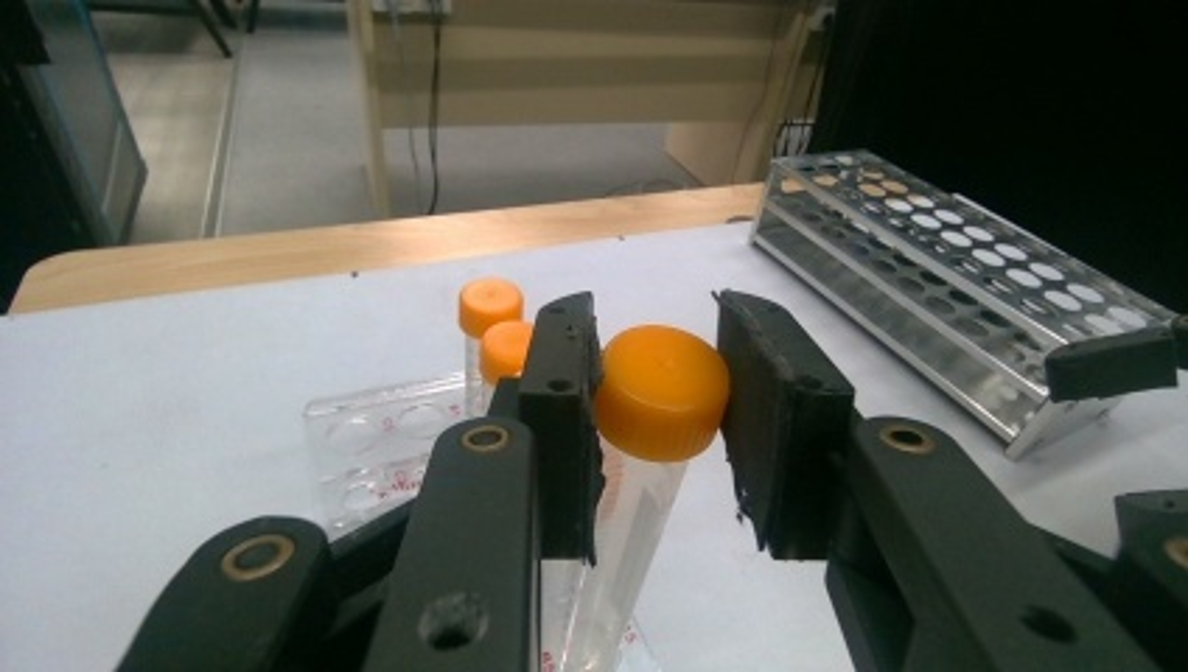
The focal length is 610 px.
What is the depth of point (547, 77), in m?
1.52
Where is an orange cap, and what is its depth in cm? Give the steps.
Position in the image: (488, 301)
Endpoints: (460, 308), (522, 308)
Span in pixels = 522 - 460 = 62 px
Real span ≈ 1.9 cm
Distance = focal length · real span / span in pixels = 610 · 1.9 / 62 = 18.7 cm
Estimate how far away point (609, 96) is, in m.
1.61
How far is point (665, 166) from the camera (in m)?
2.35
